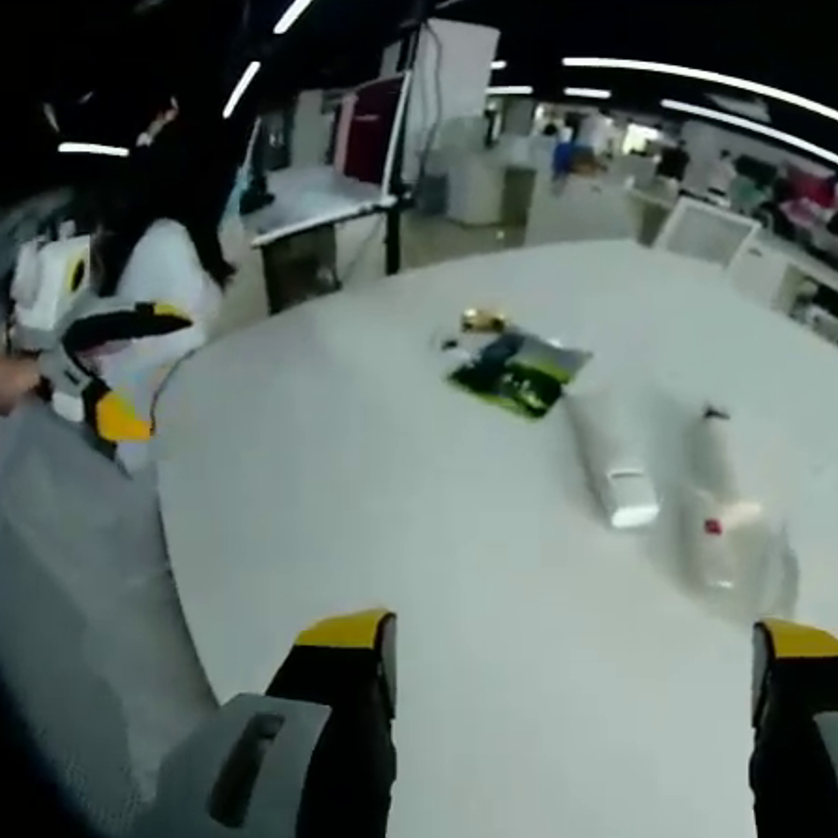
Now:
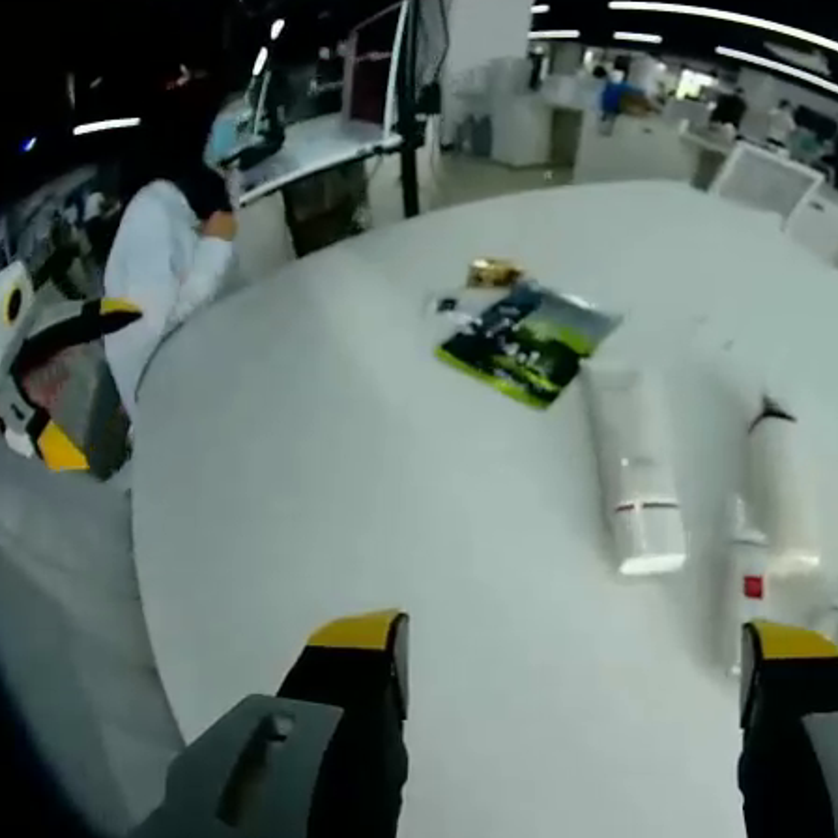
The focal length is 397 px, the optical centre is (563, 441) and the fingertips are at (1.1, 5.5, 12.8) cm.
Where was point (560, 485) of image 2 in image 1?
[556, 473]
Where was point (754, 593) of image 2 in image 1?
[713, 530]
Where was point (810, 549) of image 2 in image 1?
[754, 503]
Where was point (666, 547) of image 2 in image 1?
[643, 501]
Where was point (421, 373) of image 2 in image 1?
[431, 396]
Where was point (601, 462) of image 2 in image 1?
[587, 459]
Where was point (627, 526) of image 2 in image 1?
[612, 490]
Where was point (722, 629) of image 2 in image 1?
[693, 561]
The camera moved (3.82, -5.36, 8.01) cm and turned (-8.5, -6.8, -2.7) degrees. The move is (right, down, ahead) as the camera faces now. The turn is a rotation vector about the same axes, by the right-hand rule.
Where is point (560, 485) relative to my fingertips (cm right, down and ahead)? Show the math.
Same point in image 1: (556, 473)
Lens distortion: small
Without the rotation = (556, 473) rotated by (8.5, 6.8, 2.7) degrees = (603, 415)
Shift in y = 415 − 485 = -70 px
Pixels from centre = 415 − 441 = -26 px
Depth = (focal length × move down − pixels from centre × move ahead) ÷ shift = (397 × (-5.36) − (-26) × 8.01) ÷ (-70) = (-2127.92 − (-208.26)) ÷ (-70) = -1919.66 ÷ (-70) = 27.4 cm
Right of the camera = (x − centre x) × depth ÷ focal length = (560 − 563) × 27.4 ÷ 397 = -0.2 cm
Down from the camera = (y − centre y) × depth ÷ focal length = (485 − 441) × 27.4 ÷ 397 = 3.0 cm
From the fingertips = (right, down, depth) − fingertips = (-0.2, 3.0, 27.4) − (1.1, 5.5, 12.8) = (-1.3, -2.5, 14.6) cm
Between the fingers? no
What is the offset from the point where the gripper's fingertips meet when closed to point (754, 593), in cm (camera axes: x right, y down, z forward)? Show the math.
Same point in image 1: (713, 530)
Lens distortion: too large to triangulate
Depth by eye ≈ 20.1 cm
Right of the camera ≈ 11.2 cm
Down from the camera ≈ 9.0 cm
From the fingertips = (right, down, depth) − fingertips = (11.2, 9.0, 20.1) − (1.1, 5.5, 12.8) = (10.1, 3.5, 7.3) cm
Between the fingers? no
